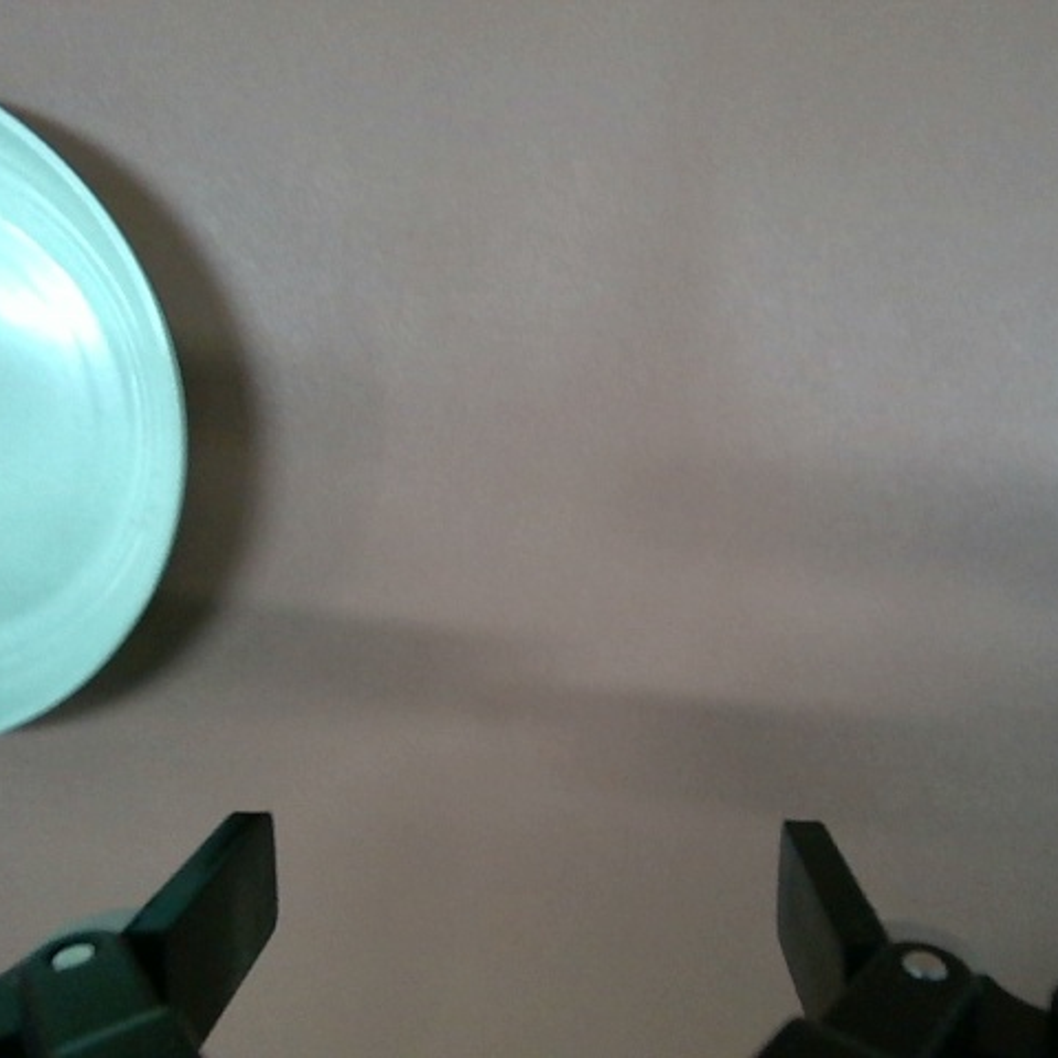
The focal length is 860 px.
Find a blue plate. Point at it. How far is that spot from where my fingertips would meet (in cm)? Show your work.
Where the fingertips would meet: pixel (528, 861), depth ≈ 16.4 cm
Blue plate: pixel (25, 373), depth ≈ 25.8 cm
Ahead = object depth − fingertip depth = 25.8 − 16.4 = 9.4 cm
Right of the fingertips ≈ -15.9 cm
Down from the fingertips ≈ -11.2 cm
Total distance = √(ahead² + right² + down²) = √(9.4² + (-15.9)² + (-11.2)²) = 21.6 cm
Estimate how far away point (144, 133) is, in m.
0.250
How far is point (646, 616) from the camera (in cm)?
27.2
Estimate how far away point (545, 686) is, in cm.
27.7
